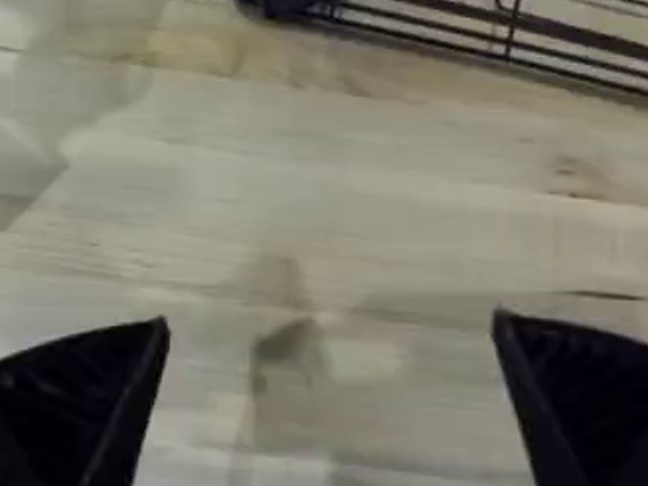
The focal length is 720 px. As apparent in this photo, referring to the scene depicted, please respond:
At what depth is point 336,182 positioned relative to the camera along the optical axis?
44.7 cm

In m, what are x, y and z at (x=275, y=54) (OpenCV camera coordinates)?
(-0.030, -0.118, 0.457)

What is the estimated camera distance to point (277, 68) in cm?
45.6

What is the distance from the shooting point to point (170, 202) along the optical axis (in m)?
0.444

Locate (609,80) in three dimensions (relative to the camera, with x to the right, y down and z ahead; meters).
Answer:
(0.179, -0.102, 0.459)

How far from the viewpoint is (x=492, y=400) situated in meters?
0.432

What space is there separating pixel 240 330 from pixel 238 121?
0.130m

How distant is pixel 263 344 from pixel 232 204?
8.8cm

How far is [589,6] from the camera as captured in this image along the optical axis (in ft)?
1.527

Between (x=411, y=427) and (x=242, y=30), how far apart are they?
0.267m

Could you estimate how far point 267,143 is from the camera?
44.9cm

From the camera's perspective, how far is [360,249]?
44.2cm

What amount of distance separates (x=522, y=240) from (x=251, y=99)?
0.618ft

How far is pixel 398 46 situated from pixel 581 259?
0.574ft

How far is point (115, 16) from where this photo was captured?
459 mm

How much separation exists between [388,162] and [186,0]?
0.163 metres

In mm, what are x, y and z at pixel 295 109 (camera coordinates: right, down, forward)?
(-18, -83, 453)

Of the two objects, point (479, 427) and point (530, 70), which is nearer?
point (479, 427)

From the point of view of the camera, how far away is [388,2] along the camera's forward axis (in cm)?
46.3
